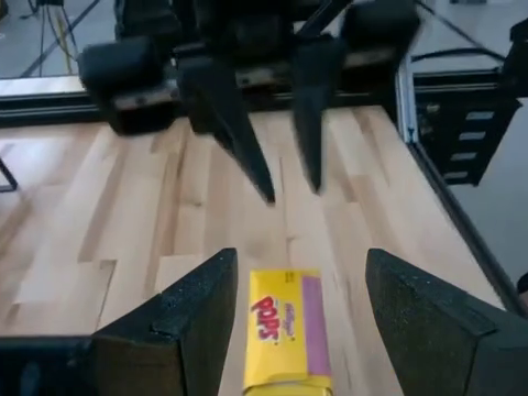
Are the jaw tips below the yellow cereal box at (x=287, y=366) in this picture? No.
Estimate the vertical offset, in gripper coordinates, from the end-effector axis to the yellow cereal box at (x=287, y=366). Down: 0.072 meters.
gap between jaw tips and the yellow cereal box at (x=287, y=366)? Roughly 0.078 meters.
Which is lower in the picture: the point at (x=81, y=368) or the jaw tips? The point at (x=81, y=368).
